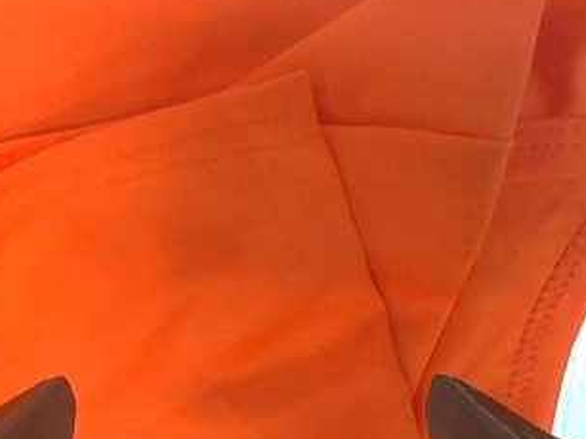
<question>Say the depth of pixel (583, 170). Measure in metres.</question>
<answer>0.184 m.</answer>
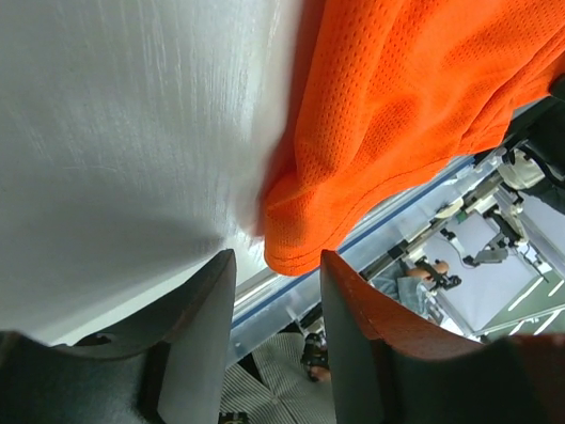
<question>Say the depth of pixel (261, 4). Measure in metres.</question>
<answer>0.062 m.</answer>
